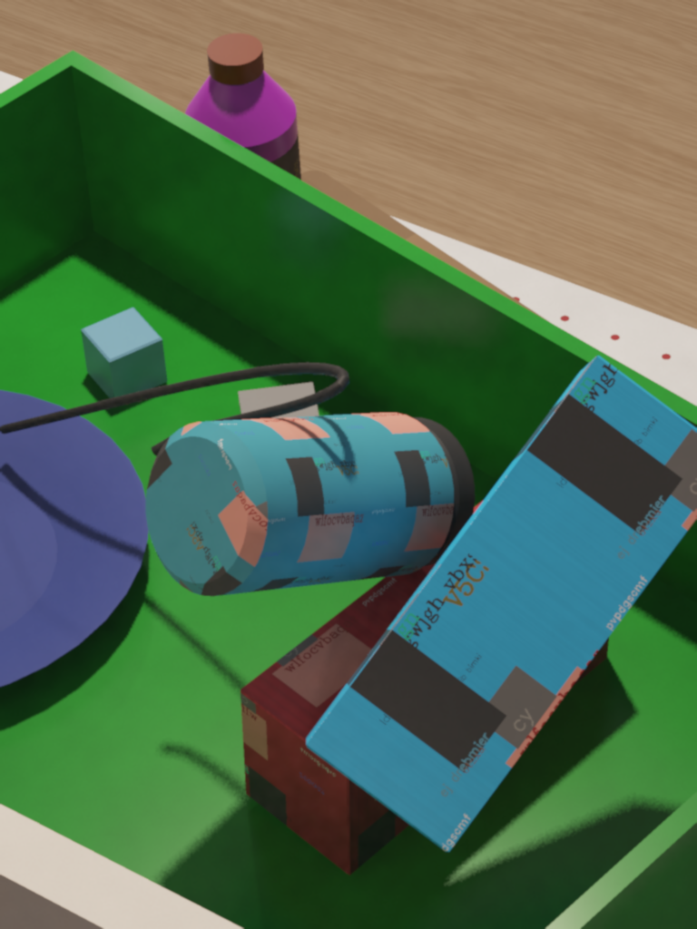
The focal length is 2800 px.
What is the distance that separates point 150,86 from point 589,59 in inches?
18.69

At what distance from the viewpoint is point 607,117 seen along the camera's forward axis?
294.2cm

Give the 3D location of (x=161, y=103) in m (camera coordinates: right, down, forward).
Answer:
(-0.101, -0.195, 1.510)

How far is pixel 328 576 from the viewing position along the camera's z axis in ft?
4.03

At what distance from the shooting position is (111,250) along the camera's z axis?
160.7 cm

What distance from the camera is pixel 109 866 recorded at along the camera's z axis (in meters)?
0.79

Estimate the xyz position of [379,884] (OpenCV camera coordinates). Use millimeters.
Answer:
(14, 190, 1268)

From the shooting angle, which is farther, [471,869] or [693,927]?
[471,869]

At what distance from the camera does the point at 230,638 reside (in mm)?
1382

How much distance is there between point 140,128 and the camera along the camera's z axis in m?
1.52

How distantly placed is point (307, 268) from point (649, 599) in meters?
0.26

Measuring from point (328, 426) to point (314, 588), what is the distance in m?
0.19

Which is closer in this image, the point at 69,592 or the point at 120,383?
the point at 69,592

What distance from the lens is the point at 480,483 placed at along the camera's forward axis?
1.45 meters

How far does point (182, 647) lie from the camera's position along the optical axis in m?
1.38

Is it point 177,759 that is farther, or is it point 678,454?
point 177,759

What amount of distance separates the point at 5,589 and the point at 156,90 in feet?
5.49

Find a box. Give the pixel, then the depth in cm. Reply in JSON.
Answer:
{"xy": [516, 605], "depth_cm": 115.6}

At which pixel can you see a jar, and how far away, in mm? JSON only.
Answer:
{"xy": [306, 500], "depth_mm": 1191}
